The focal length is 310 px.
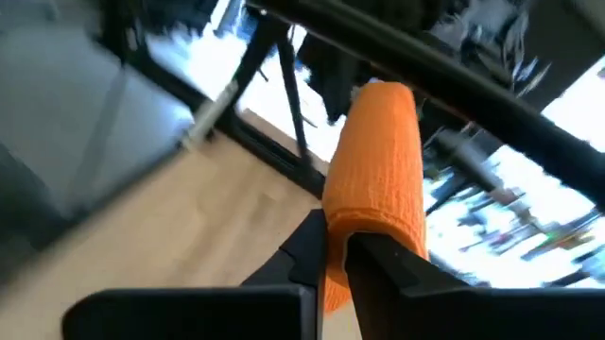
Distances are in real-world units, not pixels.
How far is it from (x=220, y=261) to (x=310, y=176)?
0.971 feet

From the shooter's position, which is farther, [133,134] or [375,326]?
[133,134]

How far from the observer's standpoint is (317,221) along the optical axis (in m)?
0.095

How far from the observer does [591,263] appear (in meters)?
2.291

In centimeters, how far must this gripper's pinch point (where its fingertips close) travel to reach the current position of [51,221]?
33.2

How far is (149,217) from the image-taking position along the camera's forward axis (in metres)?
0.378

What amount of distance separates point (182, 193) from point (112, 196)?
9.1 centimetres

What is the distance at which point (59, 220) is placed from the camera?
1.013ft

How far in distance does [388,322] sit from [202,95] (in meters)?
0.643

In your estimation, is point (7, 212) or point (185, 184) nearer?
point (7, 212)

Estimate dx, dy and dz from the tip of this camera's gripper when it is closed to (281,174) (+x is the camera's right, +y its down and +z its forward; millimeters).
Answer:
(-66, -12, 527)

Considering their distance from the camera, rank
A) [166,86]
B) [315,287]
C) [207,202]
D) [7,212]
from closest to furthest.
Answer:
[315,287] → [7,212] → [207,202] → [166,86]

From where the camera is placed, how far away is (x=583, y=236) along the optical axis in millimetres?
2255

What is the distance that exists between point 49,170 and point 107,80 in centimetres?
24.7

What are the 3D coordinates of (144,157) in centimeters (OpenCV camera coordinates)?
(-24.0, -2.1, 44.6)

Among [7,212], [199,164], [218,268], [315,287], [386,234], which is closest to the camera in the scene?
[315,287]

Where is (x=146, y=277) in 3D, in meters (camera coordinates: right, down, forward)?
(-0.170, 0.112, 0.322)

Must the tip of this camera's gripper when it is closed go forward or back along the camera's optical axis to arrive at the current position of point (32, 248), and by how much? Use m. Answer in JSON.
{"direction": "forward", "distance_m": 0.165}

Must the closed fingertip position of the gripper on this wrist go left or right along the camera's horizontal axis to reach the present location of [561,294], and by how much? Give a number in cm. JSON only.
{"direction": "right", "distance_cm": 1.9}

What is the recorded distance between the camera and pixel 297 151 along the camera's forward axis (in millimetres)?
627

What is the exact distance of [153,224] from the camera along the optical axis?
374 mm

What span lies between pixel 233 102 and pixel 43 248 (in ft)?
1.229

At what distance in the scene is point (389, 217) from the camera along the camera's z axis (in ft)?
0.282

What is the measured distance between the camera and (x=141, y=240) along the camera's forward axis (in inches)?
13.76

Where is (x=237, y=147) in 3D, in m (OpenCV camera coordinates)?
(-0.140, -0.047, 0.612)

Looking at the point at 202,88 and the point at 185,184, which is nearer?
the point at 185,184

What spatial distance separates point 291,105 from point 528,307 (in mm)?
558
